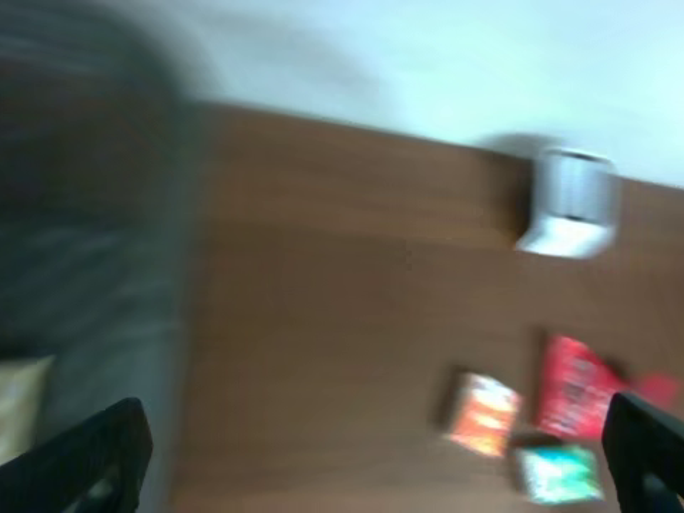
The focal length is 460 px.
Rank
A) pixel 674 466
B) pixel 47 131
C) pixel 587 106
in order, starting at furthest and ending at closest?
pixel 587 106 → pixel 47 131 → pixel 674 466

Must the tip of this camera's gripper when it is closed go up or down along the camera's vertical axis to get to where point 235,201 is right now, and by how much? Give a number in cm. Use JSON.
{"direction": "up", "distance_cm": 9.5}

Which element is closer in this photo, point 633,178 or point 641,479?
point 641,479

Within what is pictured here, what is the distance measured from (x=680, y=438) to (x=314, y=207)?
498 mm

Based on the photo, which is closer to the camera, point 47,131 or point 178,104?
point 47,131

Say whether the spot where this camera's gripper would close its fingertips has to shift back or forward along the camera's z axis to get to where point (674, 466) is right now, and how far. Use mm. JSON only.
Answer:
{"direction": "back", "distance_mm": 26}

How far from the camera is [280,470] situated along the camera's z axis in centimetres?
45.0

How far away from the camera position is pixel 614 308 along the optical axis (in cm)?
59.7

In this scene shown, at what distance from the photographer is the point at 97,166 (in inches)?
19.25

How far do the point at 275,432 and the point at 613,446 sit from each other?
1.355 ft

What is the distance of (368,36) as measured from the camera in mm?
469

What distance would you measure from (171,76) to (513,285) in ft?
1.576

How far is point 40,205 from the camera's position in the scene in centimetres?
45.6

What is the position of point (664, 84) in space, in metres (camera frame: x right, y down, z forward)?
(0.366, -0.195, 0.492)

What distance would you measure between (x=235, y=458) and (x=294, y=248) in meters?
0.222

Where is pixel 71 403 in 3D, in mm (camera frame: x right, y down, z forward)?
(-226, 124, 407)

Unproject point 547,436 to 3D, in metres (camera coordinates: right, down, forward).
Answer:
(0.240, 0.210, 0.518)

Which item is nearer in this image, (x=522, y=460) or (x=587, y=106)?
(x=522, y=460)

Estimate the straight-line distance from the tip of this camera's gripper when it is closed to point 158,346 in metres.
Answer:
0.400

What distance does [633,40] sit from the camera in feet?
1.443

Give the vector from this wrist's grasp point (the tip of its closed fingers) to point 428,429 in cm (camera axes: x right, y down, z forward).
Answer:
(8.7, 15.3, 39.7)

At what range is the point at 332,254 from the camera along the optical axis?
1.760 ft

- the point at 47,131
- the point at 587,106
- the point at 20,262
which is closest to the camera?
the point at 20,262

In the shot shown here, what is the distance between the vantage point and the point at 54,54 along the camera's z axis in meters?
0.500

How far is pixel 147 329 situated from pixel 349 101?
343 millimetres

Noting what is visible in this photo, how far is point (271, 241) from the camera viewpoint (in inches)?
20.71

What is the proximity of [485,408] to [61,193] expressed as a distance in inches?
18.84
